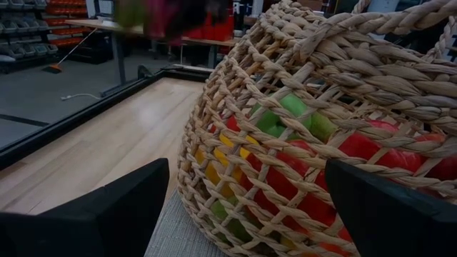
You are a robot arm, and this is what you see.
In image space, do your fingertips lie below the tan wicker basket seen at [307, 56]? Yes.
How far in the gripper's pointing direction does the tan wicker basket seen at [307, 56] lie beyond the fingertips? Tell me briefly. 4.3 cm more.
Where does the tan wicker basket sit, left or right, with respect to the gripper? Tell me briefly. The tan wicker basket? right.
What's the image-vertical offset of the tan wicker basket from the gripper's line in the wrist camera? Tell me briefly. Just 5.0 cm up.
